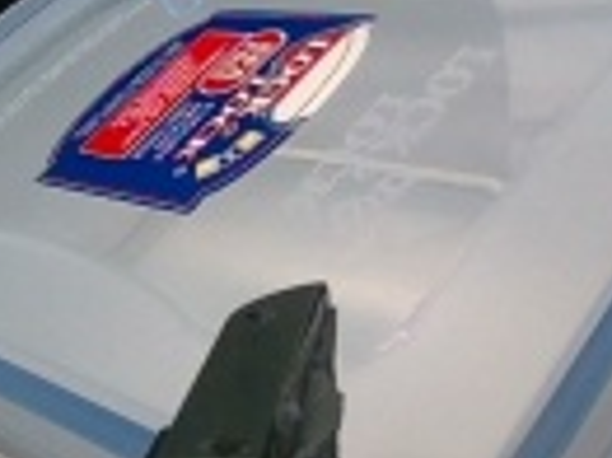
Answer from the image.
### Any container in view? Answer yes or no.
yes

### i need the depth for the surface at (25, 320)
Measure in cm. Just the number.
15.7

